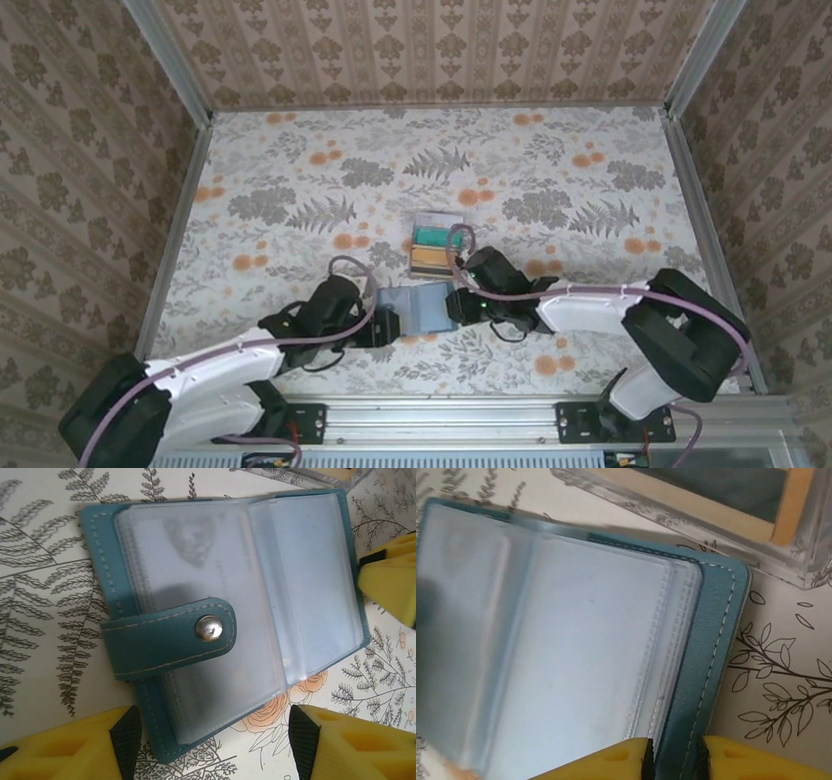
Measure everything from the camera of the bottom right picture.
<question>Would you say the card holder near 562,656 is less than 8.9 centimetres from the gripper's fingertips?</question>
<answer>Yes.</answer>
